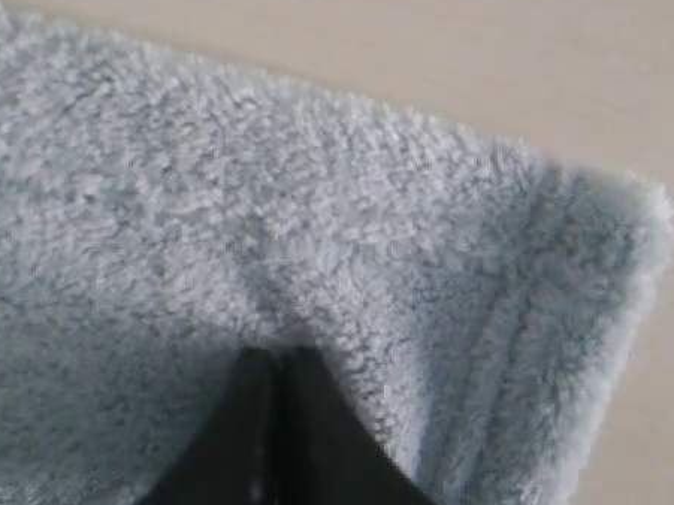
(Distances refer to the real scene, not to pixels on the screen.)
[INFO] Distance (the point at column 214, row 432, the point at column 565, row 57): 9 cm
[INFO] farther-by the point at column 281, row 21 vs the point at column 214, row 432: 3 cm
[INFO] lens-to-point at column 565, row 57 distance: 13 cm
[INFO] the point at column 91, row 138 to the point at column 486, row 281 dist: 7 cm
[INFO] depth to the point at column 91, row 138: 11 cm
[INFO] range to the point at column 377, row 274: 12 cm
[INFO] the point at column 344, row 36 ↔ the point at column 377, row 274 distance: 4 cm
